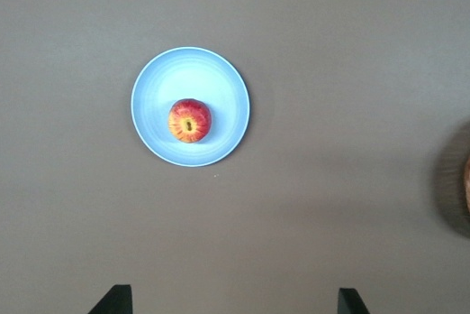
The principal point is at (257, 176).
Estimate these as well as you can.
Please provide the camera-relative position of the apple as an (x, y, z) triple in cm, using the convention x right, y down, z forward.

(-10.7, -9.5, 55.0)

